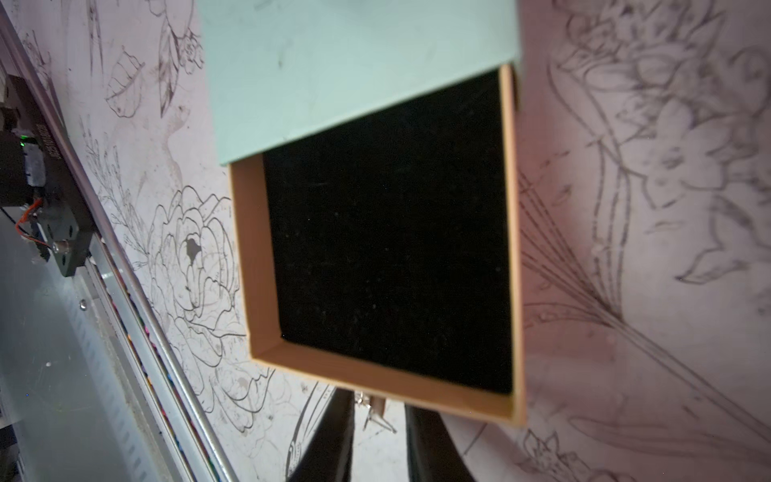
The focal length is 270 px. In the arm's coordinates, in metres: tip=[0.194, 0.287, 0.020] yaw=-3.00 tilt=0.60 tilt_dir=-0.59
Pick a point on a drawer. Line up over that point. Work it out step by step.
Drawer: at (258, 258)
Where the gripper would land: (397, 369)
Error right in the picture ≈ -0.043 m
Error up in the picture ≈ 0.043 m
Picture right, in the arm's axes = (cos(yaw), sin(yaw)) = (cos(-3.00), sin(-3.00)) = (-0.990, -0.141)
Picture up, in the arm's axes = (-sin(yaw), cos(yaw)) = (0.141, -0.990)
Move = error right · picture right + error up · picture up = -0.043 · (-0.990, -0.141) + 0.043 · (0.141, -0.990) = (0.049, -0.037) m
Target = tip + move = (0.194, 0.287) + (0.049, -0.037) = (0.243, 0.250) m
Distance to move = √(0.049² + (-0.037)²) = 0.061 m
Lined up already (within 0.02 m)? 0.061 ≥ 0.02, so no
